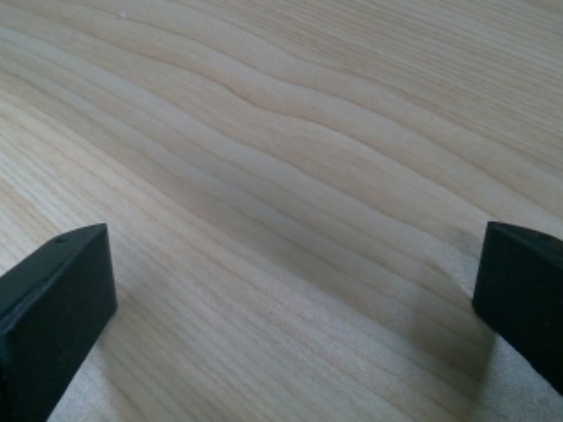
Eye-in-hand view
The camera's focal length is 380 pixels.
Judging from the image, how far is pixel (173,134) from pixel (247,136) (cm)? 2.1 cm
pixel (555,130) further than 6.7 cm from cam Yep
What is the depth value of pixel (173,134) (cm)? 10.7 cm
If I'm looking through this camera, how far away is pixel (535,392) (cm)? 8.2 cm
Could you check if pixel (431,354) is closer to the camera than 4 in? Yep
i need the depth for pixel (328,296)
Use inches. 3.5 in
